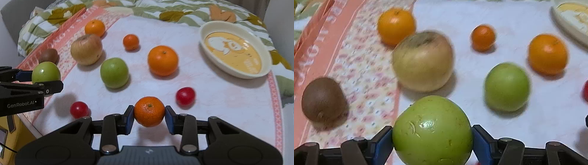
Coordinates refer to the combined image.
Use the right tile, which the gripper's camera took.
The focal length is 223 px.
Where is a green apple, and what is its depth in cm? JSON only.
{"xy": [433, 134], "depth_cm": 12.5}
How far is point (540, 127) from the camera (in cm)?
22.8
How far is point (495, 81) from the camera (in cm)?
22.6
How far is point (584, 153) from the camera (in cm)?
19.8
